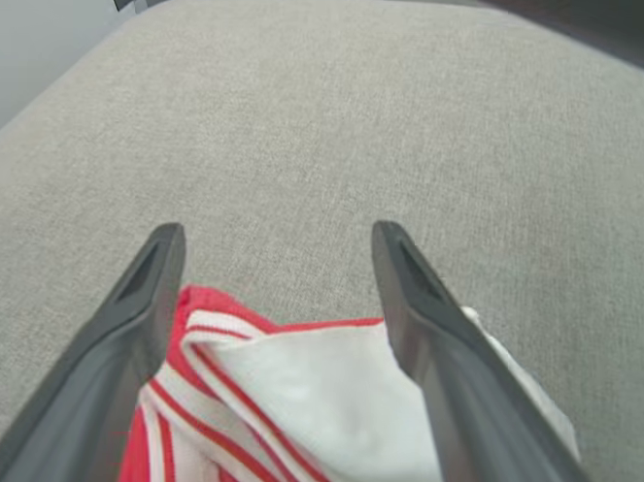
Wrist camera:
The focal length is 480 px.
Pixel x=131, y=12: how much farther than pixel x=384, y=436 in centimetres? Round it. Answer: Roughly 54 centimeters farther from the camera.
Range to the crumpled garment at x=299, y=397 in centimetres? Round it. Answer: About 12 centimeters.
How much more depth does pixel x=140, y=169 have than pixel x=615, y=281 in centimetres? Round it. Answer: The gap is 5 centimeters.
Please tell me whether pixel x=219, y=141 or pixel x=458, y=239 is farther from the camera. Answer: Pixel x=219, y=141 is further.
